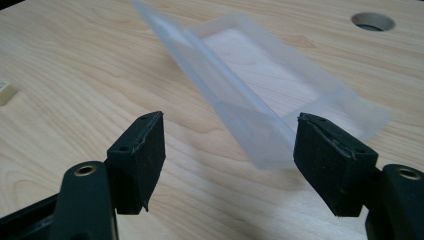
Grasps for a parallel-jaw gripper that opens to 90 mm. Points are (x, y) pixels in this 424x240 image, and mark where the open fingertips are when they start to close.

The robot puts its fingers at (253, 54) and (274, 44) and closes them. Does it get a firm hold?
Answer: No

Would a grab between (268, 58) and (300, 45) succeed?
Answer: Yes

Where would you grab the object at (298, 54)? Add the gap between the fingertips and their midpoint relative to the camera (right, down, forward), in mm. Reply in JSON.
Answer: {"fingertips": [[275, 57], [295, 47]], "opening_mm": 32, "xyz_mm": [85, -78, 248]}

